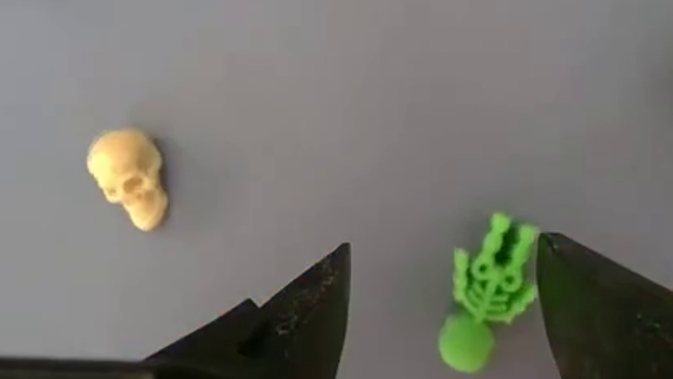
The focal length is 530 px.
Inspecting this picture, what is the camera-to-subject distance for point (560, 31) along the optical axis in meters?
0.116

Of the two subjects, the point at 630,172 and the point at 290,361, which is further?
the point at 630,172

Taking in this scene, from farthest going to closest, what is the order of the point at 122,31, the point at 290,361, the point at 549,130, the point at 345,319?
1. the point at 122,31
2. the point at 549,130
3. the point at 345,319
4. the point at 290,361

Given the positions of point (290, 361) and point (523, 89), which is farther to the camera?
point (523, 89)

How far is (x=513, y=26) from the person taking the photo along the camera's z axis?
0.119 m

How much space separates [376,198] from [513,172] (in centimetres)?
3.3

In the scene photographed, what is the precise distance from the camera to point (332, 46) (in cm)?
12.9

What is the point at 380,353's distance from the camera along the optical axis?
127 mm

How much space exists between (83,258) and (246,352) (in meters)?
0.099

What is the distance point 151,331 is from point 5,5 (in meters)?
0.097

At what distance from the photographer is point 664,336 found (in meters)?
0.061

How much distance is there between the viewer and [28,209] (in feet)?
0.485

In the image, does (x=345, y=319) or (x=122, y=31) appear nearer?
(x=345, y=319)

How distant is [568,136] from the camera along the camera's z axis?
0.116 metres

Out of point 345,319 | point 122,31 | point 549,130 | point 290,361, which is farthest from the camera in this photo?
point 122,31

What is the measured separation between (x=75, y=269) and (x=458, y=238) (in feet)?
0.329

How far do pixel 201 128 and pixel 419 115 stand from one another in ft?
0.182

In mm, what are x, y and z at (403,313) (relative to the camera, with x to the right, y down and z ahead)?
(16, 29, 125)

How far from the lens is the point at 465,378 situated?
0.401 ft

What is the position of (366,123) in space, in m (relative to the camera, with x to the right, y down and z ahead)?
(0.008, -0.016, 0.127)

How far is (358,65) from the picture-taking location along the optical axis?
12.7 cm

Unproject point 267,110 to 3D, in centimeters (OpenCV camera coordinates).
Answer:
(-1.7, -2.0, 13.2)

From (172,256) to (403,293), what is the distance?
0.196ft
